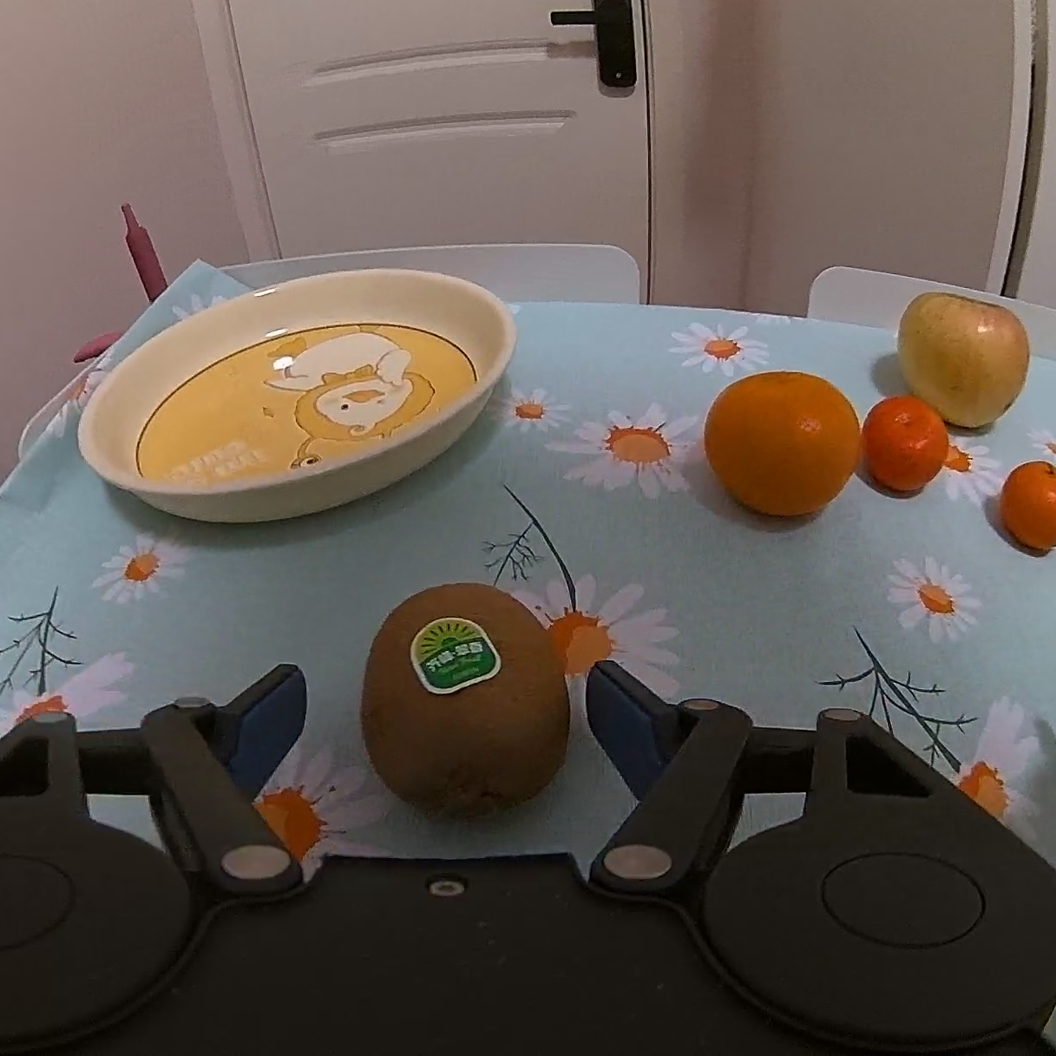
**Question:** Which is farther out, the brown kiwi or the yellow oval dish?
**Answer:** yellow oval dish

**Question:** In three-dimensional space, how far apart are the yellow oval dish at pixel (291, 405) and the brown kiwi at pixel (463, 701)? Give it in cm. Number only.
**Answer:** 20.4

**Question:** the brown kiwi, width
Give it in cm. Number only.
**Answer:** 4.8

